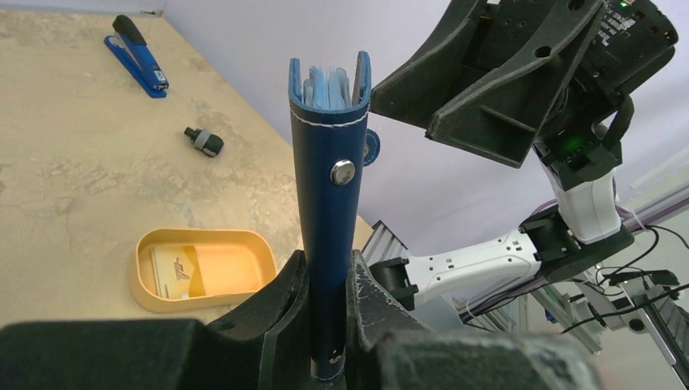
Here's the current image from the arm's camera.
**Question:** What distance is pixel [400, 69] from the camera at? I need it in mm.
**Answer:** It's about 209 millimeters away.

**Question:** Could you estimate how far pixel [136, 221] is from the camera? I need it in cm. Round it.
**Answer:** It's 48 centimeters away.

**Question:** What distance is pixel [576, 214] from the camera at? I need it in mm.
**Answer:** About 421 millimeters.

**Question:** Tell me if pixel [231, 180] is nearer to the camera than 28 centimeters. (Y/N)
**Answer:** N

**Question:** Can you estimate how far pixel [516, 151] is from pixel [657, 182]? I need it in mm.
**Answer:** Just about 681 millimeters.

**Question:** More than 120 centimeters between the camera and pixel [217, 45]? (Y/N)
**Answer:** N

